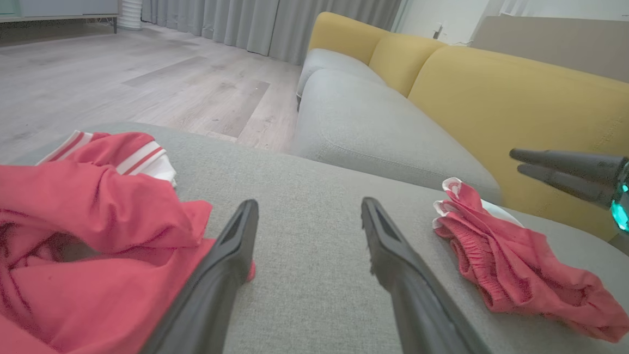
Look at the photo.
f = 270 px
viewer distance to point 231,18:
330 centimeters.
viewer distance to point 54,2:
163 centimeters.
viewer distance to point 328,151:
66 centimeters.
